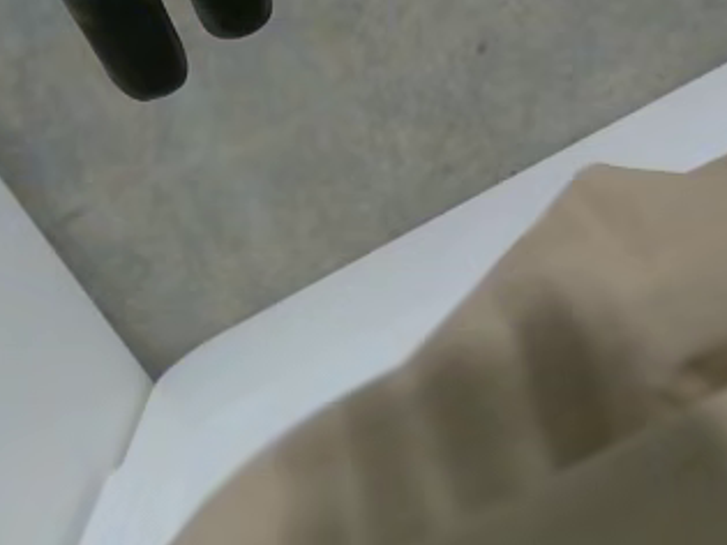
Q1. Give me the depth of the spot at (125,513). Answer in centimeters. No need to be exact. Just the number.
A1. 54

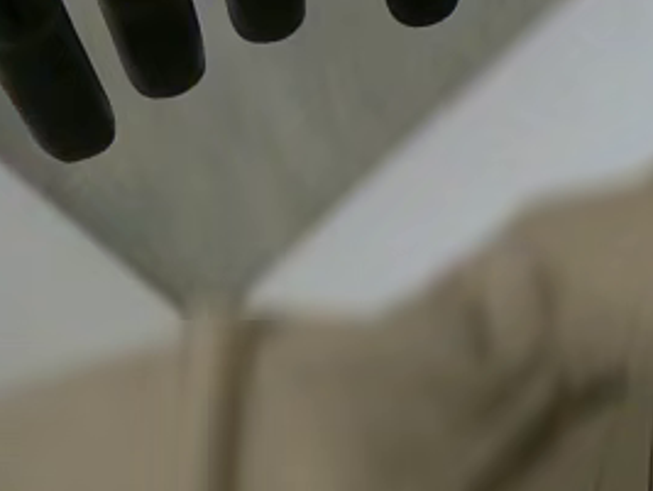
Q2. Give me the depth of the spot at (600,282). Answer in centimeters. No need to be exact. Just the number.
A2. 31

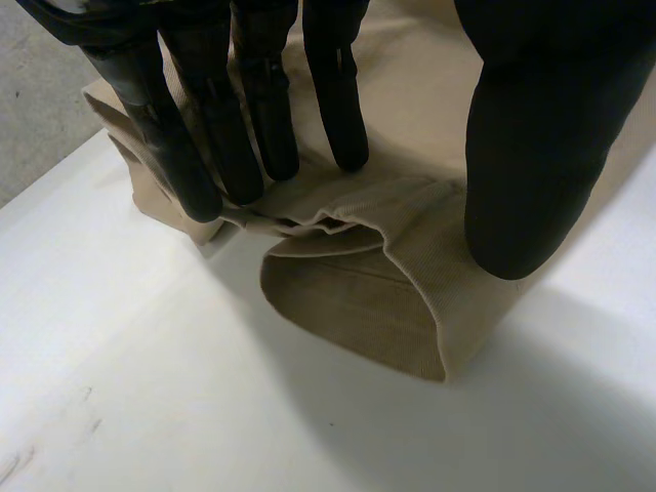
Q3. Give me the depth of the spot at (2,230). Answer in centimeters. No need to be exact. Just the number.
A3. 47

